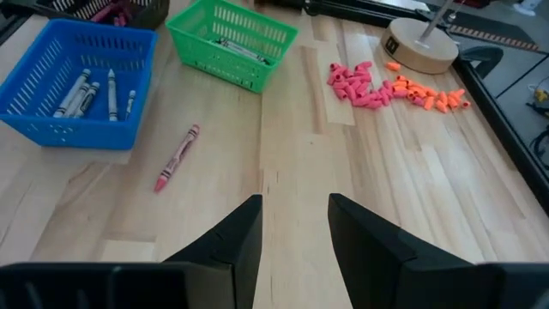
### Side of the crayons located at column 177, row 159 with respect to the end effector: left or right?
left

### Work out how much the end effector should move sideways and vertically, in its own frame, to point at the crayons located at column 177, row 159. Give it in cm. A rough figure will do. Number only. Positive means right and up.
-11, -5

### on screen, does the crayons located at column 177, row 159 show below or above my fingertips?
above

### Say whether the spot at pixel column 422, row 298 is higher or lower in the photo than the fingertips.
lower

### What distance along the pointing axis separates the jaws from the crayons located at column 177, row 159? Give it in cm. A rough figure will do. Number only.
18

